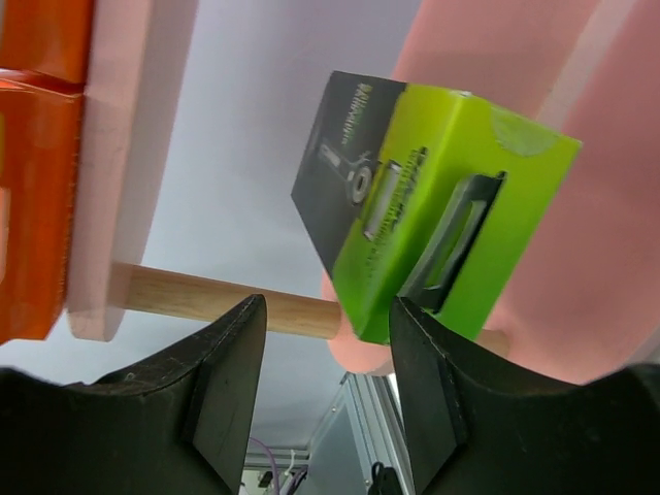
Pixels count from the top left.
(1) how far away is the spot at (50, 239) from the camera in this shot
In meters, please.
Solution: Maybe 0.15 meters.
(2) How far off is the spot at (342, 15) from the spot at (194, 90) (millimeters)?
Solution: Straight line: 168 millimeters.
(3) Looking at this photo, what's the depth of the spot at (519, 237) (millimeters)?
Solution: Close to 153 millimeters.
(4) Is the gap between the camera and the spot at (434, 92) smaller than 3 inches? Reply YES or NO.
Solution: NO
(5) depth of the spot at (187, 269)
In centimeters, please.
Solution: The spot at (187, 269) sits about 53 centimeters away.
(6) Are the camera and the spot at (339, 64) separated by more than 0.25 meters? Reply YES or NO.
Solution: YES
